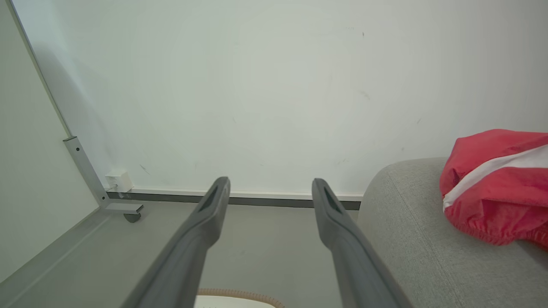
The seat at (411, 238) closer than 17 centimetres to the lens? Return a boolean. false
The clothing at (496, 183) vs the point at (202, 175): is the first one farther from the camera? Return a boolean. false
Which has the larger distance to the camera, the point at (47, 37) or the point at (478, 77)? the point at (47, 37)
At what distance from the camera does the point at (362, 98) appear? Round it. Say it as you would aloud. sixty-two centimetres
How far do you reckon the clothing at (496, 183) is from the seat at (411, 238)? Round it. Say it as you would aloud. thirteen centimetres
If you measured straight from the point at (230, 40) to the point at (108, 45) with a ruler, what would you get? Round it. Say it as you would aloud. forty-five centimetres
If I'm looking through this camera, how far away is the point at (108, 45)? Round it. Say it as you would aloud. sixty-nine centimetres
